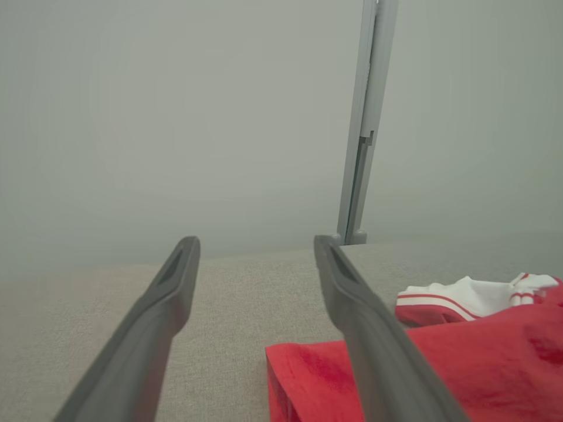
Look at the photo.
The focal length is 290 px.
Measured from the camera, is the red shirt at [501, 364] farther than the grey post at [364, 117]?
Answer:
no
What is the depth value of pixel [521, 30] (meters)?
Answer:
0.682 meters
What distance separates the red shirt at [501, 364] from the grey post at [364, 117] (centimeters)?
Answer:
59.5 centimeters
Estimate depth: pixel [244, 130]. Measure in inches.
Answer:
24.7 inches
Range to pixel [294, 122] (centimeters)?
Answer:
64.7 centimeters
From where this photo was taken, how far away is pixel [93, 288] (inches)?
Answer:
13.9 inches
